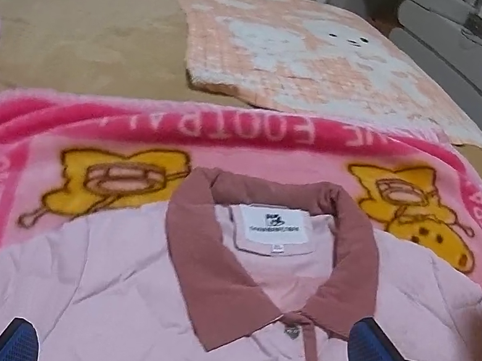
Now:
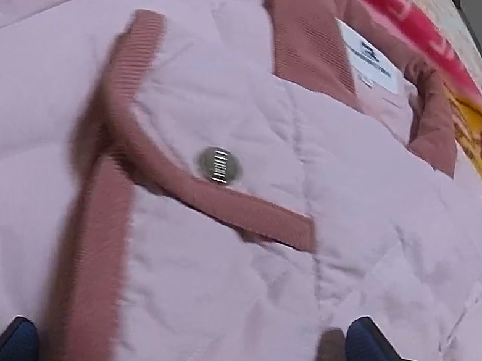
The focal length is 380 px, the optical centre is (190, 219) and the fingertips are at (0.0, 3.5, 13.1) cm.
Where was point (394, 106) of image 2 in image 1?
[306, 255]
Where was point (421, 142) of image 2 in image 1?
[337, 273]
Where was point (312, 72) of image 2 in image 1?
[213, 293]
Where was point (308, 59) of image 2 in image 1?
[207, 286]
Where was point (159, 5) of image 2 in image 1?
[104, 309]
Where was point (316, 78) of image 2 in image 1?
[217, 296]
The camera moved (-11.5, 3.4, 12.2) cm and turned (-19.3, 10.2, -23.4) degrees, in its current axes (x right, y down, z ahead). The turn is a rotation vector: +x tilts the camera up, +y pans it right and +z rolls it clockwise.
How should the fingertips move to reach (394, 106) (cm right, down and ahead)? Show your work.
Same point in image 1: (306, 255)
Lens distortion: too large to triangulate
Estimated depth ≈ 27.5 cm
Right of the camera ≈ 17.0 cm
Down from the camera ≈ -9.4 cm
Offset = (right, down, depth) − fingertips = (17.0, -9.4, 27.5) − (0.0, 3.5, 13.1) = (17.0, -12.9, 14.4) cm
Would closing now pinch that exact spot? no
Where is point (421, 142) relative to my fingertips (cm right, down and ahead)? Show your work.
Same point in image 1: (337, 273)
Lens distortion: too large to triangulate
Estimated depth ≈ 25.9 cm
Right of the camera ≈ 18.5 cm
Down from the camera ≈ -6.2 cm
Offset = (right, down, depth) − fingertips = (18.5, -6.2, 25.9) − (0.0, 3.5, 13.1) = (18.5, -9.7, 12.8) cm
Would closing now pinch that exact spot? no
